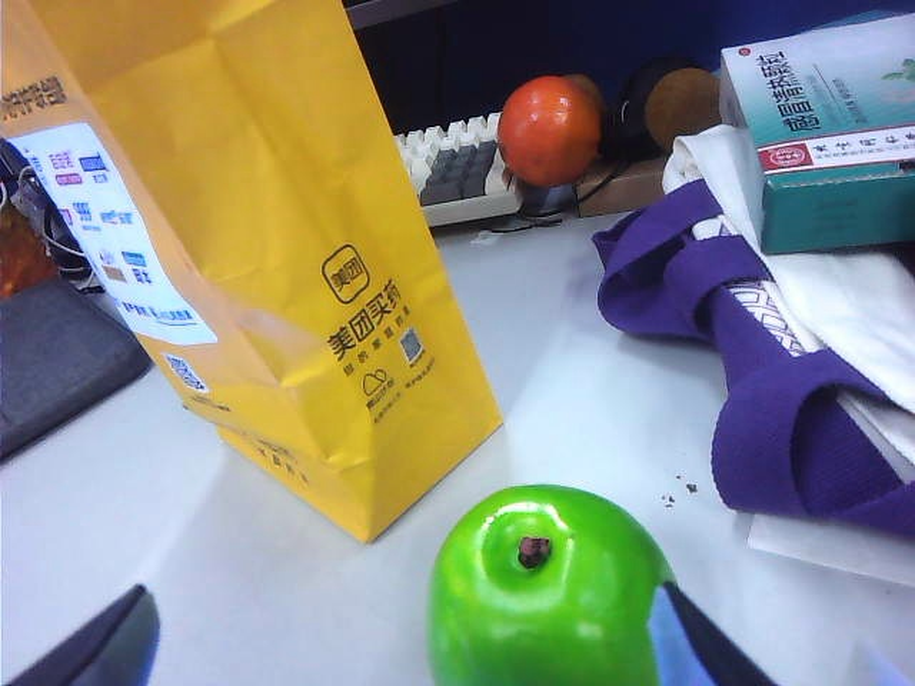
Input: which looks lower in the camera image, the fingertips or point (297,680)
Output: In the camera image, point (297,680) appears lower than the fingertips.
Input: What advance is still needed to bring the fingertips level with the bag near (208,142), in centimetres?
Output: 14.4 centimetres more.
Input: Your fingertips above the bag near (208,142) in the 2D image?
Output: No.
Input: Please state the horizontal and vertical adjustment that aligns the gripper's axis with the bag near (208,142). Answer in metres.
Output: To center the bag near (208,142) on the tool axis, the gripper moves 0.075 metres to the left and 0.028 metres up.
